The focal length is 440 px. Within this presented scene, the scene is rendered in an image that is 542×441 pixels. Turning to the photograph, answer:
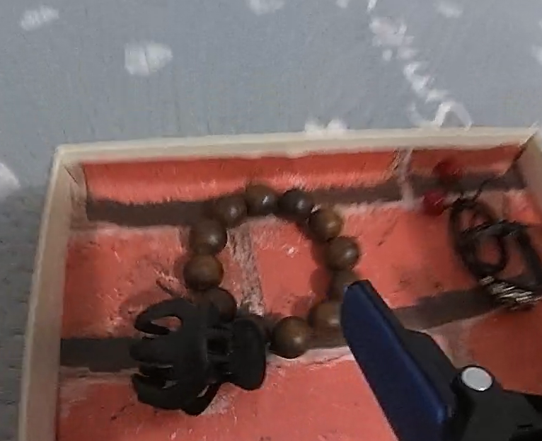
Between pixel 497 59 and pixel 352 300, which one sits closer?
pixel 352 300

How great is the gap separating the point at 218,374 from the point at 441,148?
0.664 feet

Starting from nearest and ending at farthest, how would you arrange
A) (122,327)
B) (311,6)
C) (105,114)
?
(122,327) < (105,114) < (311,6)

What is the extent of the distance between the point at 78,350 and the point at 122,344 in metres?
0.021

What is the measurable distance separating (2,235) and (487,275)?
282 millimetres

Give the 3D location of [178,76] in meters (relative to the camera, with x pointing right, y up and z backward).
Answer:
(-0.066, 0.106, -0.307)

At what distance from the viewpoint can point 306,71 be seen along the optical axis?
0.334m

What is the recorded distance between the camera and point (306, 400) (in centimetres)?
19.5

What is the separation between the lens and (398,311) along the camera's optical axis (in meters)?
0.228

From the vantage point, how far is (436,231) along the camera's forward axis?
0.263m

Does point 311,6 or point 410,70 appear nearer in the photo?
point 410,70

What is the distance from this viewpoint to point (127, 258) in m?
0.220

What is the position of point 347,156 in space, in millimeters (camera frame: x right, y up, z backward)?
(47, 37, -263)

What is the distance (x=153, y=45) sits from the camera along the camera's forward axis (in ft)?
1.070

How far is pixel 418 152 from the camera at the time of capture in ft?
0.904

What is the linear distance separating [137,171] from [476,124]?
270 mm

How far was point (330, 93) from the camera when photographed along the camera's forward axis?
322mm

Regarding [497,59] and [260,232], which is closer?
[260,232]

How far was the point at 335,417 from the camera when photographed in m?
0.192

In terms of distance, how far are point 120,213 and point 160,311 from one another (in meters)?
0.080

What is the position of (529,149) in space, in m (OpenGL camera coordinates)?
(0.204, 0.046, -0.293)

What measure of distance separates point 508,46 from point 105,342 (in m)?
0.497

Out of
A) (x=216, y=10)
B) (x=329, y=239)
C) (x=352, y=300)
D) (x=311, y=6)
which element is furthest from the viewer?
(x=311, y=6)
